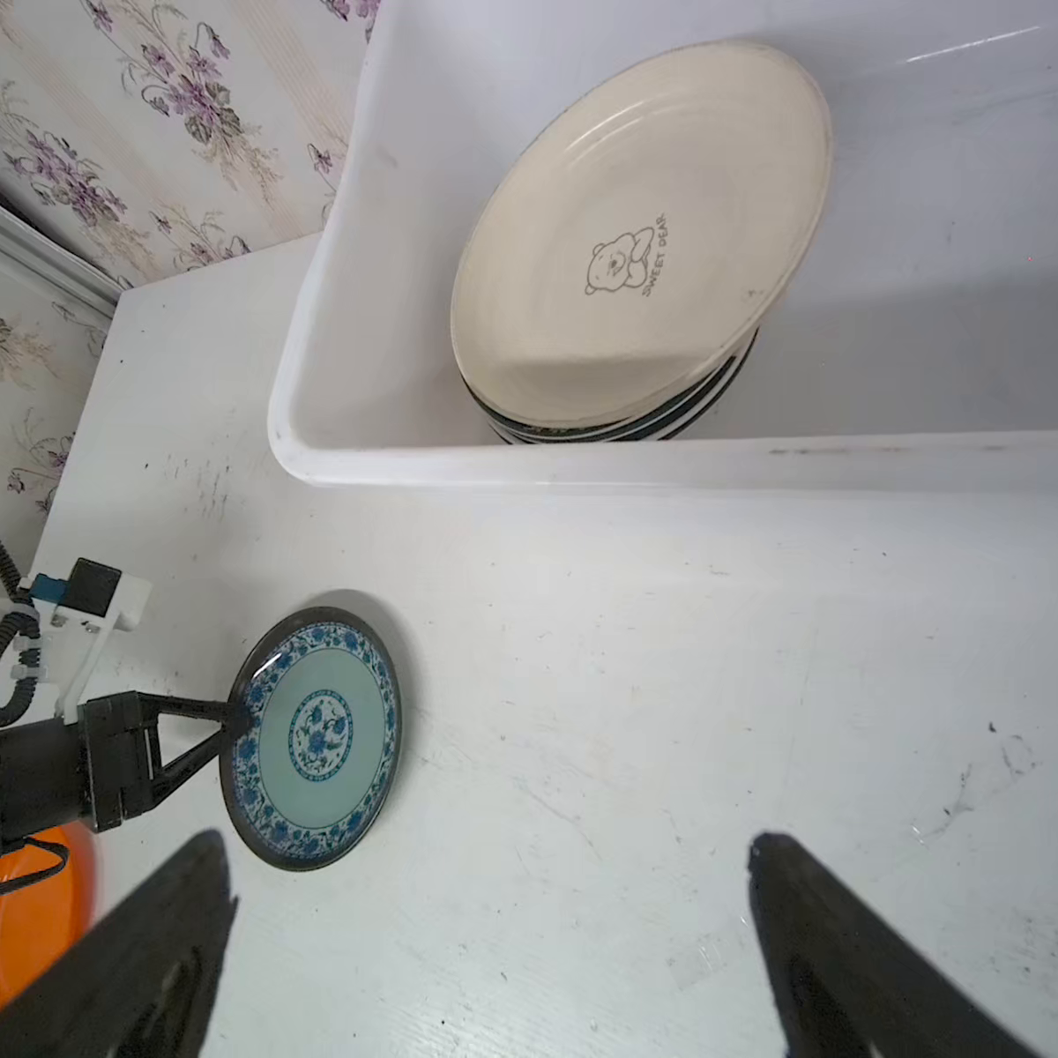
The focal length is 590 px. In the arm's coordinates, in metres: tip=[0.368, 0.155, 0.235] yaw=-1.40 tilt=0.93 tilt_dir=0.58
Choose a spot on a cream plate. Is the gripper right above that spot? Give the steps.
Cream plate: pixel (638, 243)
Spot straight below the gripper: (704, 794)
Error right in the picture ≈ 0.012 m (as if seen from straight overhead; perspective puts the point's pixel left of the landing spot)
Error up in the picture ≈ 0.251 m
Picture right, in the arm's axes = (cos(yaw), sin(yaw)) = (cos(-1.40), sin(-1.40)) = (0.170, -0.985)
Picture up, in the arm's axes = (-sin(yaw), cos(yaw)) = (0.985, 0.170)
Move = error right · picture right + error up · picture up = 0.012 · (0.170, -0.985) + 0.251 · (0.985, 0.170) = (0.249, 0.031) m
Goal = tip + move = (0.368, 0.155) + (0.249, 0.031) = (0.617, 0.186) m
Length of the move = √(0.249² + 0.031²) = 0.251 m
Lined up (within 0.02 m)? 0.251 ≥ 0.02, so no
